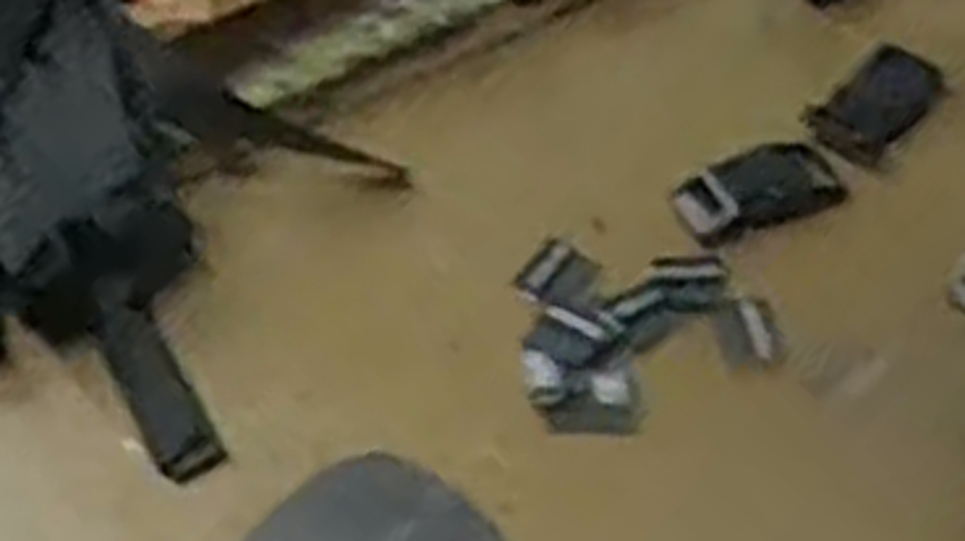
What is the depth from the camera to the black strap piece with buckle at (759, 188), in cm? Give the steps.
Edges: (677, 217), (832, 164)
True size parallel to the image plane ≈ 5.2 cm
Size in the image = √((832 - 677)² + (217 - 164)²) = 164 px
Focal length ≈ 1820 px
Distance = focal length × true size / size in the image = 1820 × 5.2 / 164 = 57.7 cm
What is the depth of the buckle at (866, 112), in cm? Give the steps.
Edges: (830, 151), (924, 57)
True size parallel to the image plane ≈ 4.4 cm
Size in the image = √((924 - 830)² + (151 - 57)²) = 133 px
Distance = focal length × true size / size in the image = 1820 × 4.4 / 133 = 60.2 cm
